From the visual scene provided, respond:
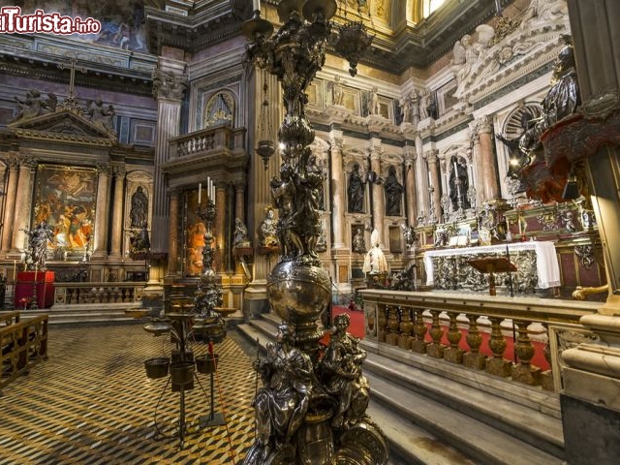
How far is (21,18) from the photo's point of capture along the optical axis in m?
13.7

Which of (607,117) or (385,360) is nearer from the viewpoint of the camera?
(607,117)

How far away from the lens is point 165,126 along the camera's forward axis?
35.6 feet

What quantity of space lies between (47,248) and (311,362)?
15.5 metres

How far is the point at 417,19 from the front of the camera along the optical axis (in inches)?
546

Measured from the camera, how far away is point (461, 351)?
116 inches

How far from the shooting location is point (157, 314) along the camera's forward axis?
8.92 m

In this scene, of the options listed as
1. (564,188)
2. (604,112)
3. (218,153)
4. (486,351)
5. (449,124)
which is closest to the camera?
(604,112)

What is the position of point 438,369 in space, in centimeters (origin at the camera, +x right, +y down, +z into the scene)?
(118, 126, 294)

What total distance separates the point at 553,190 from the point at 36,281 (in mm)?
12436

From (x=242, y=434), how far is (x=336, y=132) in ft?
37.5

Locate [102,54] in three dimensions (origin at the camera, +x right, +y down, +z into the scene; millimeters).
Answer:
(-10118, -8642, 15240)

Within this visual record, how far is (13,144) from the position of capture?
12.9 meters

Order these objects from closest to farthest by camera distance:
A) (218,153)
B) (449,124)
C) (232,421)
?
(232,421), (218,153), (449,124)

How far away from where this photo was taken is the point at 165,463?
233 cm

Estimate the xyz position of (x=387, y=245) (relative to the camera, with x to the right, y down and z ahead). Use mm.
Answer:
(3124, 536, 12984)

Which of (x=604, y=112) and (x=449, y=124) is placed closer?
(x=604, y=112)

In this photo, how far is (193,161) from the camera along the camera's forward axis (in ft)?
31.4

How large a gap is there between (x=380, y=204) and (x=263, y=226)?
6159mm

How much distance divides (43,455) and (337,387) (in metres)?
2.50

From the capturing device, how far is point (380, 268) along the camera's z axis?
9338 mm

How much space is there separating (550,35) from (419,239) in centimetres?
747

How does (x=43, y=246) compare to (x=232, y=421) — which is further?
(x=43, y=246)
